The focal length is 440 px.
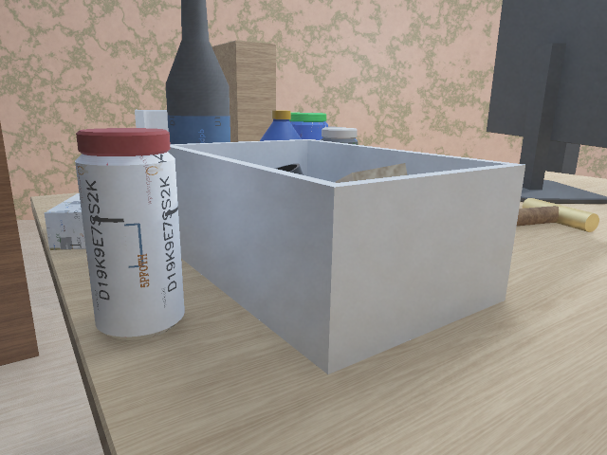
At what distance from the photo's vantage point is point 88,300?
37.6 centimetres

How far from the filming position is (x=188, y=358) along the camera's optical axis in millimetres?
291

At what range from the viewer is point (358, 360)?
0.291 m

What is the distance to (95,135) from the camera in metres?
0.272

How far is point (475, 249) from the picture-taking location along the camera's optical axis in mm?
342

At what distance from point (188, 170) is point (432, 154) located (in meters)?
0.236

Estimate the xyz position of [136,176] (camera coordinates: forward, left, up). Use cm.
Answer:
(28.0, 10.7, 3.2)

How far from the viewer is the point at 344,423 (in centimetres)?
23.4

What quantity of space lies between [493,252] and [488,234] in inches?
0.79

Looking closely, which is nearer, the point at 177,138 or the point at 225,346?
the point at 225,346

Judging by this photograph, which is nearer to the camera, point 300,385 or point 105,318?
point 300,385

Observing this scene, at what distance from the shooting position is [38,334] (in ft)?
6.602

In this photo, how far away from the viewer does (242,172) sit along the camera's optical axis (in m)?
0.333

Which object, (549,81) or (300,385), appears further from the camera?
(549,81)

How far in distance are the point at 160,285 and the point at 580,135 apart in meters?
0.756

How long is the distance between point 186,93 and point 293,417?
1.287ft

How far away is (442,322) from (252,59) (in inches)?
61.64

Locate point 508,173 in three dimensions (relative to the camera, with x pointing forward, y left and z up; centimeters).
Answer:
(34.4, -16.2, 4.2)

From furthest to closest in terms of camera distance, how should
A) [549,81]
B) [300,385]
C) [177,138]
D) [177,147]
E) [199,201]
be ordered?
1. [549,81]
2. [177,138]
3. [177,147]
4. [199,201]
5. [300,385]

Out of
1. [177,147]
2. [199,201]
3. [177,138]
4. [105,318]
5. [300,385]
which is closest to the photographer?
[300,385]

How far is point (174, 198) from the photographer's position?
311 mm

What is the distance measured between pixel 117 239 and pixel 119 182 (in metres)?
0.038

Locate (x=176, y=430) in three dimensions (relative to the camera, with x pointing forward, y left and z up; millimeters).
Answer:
(227, 66, -106)
